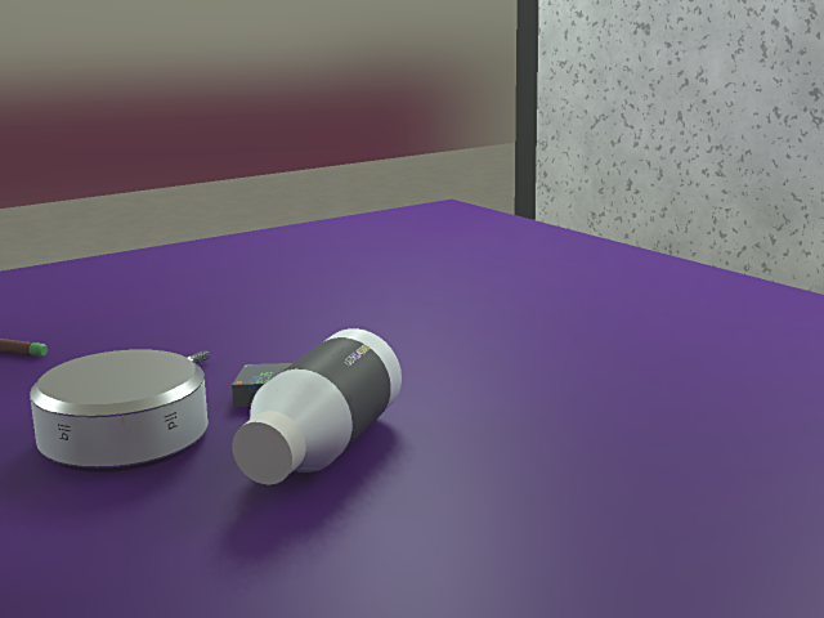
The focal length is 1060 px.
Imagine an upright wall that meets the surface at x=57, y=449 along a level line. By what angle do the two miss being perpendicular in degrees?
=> 90
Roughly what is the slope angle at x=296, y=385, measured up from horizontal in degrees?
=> 29
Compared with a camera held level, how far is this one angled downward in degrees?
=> 17
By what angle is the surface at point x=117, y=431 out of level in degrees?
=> 90
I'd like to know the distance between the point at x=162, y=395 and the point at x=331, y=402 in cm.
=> 9
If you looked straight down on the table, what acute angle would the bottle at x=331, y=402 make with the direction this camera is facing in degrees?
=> 21
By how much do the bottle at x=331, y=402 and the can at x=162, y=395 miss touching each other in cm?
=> 4
